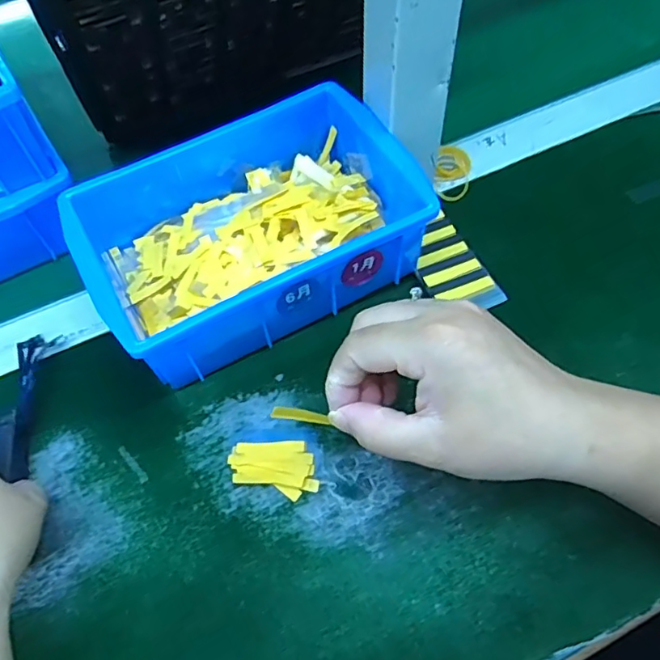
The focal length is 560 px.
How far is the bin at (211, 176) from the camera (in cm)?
36.3
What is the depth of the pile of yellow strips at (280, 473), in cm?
31.7
